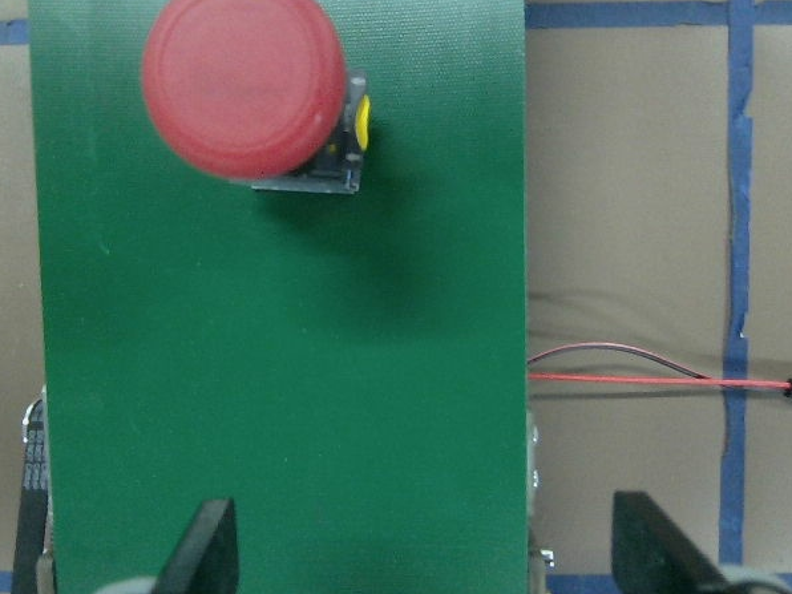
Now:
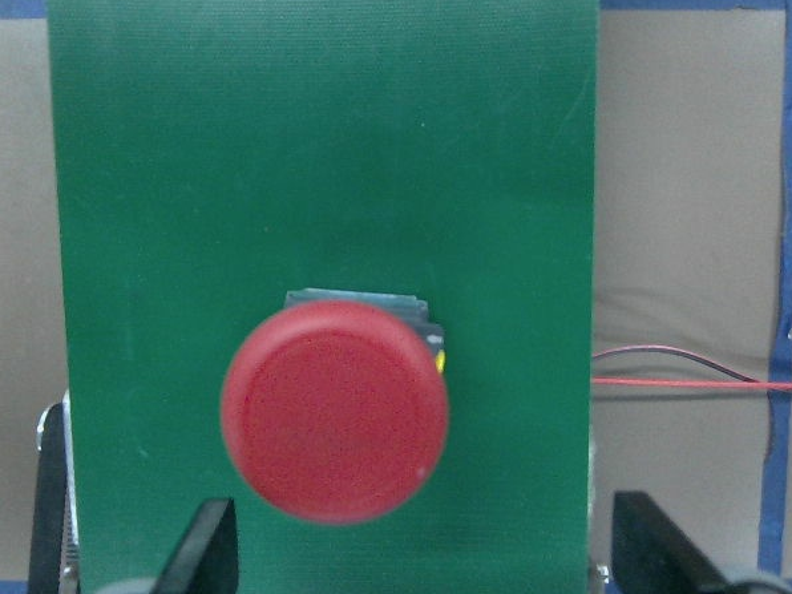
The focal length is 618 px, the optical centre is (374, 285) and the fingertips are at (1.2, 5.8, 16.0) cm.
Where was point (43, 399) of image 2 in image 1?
[31, 396]
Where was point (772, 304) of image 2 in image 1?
[724, 305]
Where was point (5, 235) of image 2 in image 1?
[0, 244]
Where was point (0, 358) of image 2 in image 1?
out of view
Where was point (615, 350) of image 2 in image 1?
[568, 346]
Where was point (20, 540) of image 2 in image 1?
[9, 531]
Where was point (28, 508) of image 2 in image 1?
[16, 500]
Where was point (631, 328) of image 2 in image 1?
[584, 327]
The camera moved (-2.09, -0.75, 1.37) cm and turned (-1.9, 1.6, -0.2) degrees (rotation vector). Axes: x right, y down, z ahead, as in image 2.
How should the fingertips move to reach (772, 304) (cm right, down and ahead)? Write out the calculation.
Same point in image 1: (724, 305)
Lens distortion: small
With the camera's turn undone = (724, 305) rotated by (1.9, -1.6, 0.2) degrees = (701, 286)
Disparity in x = 701 − 772 = -71 px
Pixels from centre = 701 − 374 = 327 px
Depth = (focal length × move right − pixels from centre × move ahead) / disparity = (618 × (-2.09) − 327 × 1.37) / (-71) = (-1291.62 − 447.99) / (-71) = -1739.61 / (-71) = 24.5 cm
Right of the camera = (x − centre x) × depth / focal length = (772 − 374) × 24.5 / 618 = 15.8 cm
Down from the camera = (y − centre y) × depth / focal length = (304 − 285) × 24.5 / 618 = 0.8 cm
From the fingertips = (right, down, depth) − fingertips = (15.8, 0.8, 24.5) − (1.2, 5.8, 16.0) = (14.6, -5.0, 8.5) cm
Between the fingers? no
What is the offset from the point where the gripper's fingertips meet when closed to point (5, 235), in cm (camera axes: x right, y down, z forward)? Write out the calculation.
Same point in image 1: (0, 244)
Lens distortion: small
With the camera's turn undone = (0, 244) rotated by (1.9, -1.6, 0.2) degrees = (-25, 221)
Disparity in x = -25 − 5 = -30 px
Pixels from centre = -25 − 374 = -399 px
Depth = (focal length × move right − pixels from centre × move ahead) / disparity = (618 × (-2.09) − (-399) × 1.37) / (-30) = (-1291.62 − (-546.63)) / (-30) = -744.99 / (-30) = 24.8 cm
Right of the camera = (x − centre x) × depth / focal length = (5 − 374) × 24.8 / 618 = -14.8 cm
Down from the camera = (y − centre y) × depth / focal length = (235 − 285) × 24.8 / 618 = -2.0 cm
From the fingertips = (right, down, depth) − fingertips = (-14.8, -2.0, 24.8) − (1.2, 5.8, 16.0) = (-16.0, -7.8, 8.8) cm
Between the fingers? no
